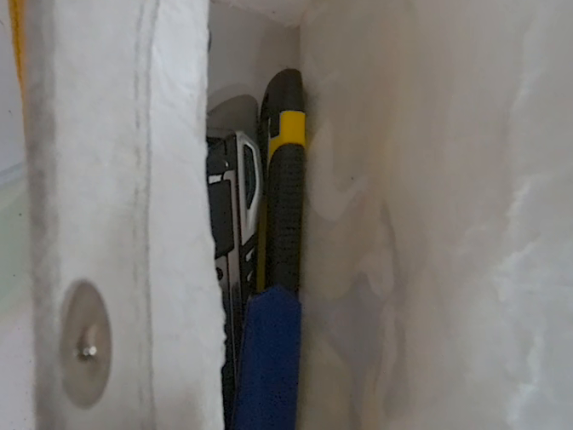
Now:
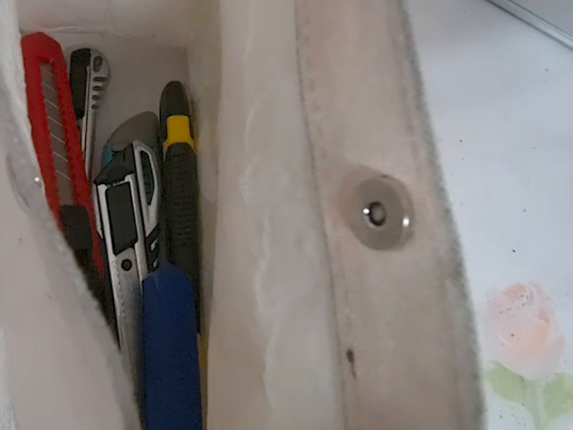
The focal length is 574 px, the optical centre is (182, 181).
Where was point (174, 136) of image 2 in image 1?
[288, 135]
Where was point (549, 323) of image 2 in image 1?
out of view
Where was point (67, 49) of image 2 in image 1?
hidden
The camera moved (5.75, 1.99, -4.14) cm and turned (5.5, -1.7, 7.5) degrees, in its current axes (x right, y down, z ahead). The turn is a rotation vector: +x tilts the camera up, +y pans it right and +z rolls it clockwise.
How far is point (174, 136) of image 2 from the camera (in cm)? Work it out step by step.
In image 1: (288, 135)
Lens distortion: small
With the camera's turn undone = (288, 135) rotated by (-5.5, 1.7, -7.5) degrees = (302, 175)
Parallax in x = 302 - 174 = 128 px
Pixels from centre = 302 - 182 = 120 px
Depth = (focal length · move right - pixels from centre · move ahead) / parallax = (574 · 5.75 - 120 · (-4.14)) / 128 = (3300.5 - (-496.8)) / 128 = 3797.3 / 128 = 29.7 cm
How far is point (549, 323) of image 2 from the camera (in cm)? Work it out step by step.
In image 1: out of view, so can't triangulate
Depth ≈ 32.0 cm
